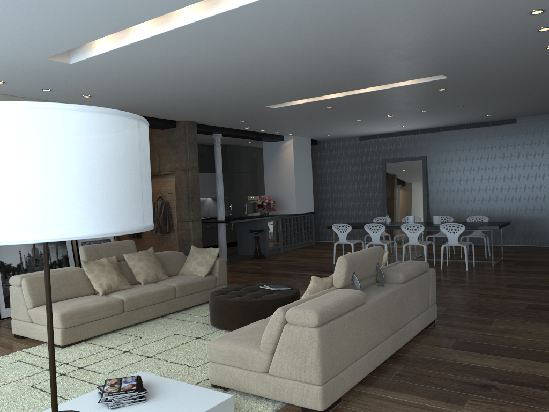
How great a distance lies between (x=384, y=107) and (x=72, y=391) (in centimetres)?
713

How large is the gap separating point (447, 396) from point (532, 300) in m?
3.28

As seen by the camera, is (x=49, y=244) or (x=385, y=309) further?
(x=49, y=244)

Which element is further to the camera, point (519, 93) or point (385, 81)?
point (519, 93)

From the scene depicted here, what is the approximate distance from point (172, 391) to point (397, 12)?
3540 mm

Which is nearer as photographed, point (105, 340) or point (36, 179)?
point (36, 179)

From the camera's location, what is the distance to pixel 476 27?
4641mm

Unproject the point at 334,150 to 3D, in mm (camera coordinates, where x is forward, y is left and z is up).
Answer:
(13845, -1741, 1616)

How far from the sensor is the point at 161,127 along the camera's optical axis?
9.44m

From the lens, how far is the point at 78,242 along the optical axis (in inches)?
287

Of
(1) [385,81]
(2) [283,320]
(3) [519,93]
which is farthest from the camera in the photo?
(3) [519,93]

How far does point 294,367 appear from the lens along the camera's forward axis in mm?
3149

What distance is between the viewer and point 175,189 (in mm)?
9722

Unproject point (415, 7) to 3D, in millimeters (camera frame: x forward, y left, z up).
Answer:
(4058, -1206, 1691)

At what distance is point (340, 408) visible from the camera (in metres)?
3.20

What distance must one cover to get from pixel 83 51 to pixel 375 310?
3994mm

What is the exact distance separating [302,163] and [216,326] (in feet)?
26.8

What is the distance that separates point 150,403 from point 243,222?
888 centimetres

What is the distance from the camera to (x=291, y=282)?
783cm

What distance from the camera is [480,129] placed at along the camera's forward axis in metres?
11.6

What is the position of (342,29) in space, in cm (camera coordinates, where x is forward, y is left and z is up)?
(451, -64, 168)

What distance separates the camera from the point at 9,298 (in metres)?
6.30

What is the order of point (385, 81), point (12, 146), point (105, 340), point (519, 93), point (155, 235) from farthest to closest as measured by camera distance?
1. point (155, 235)
2. point (519, 93)
3. point (385, 81)
4. point (105, 340)
5. point (12, 146)
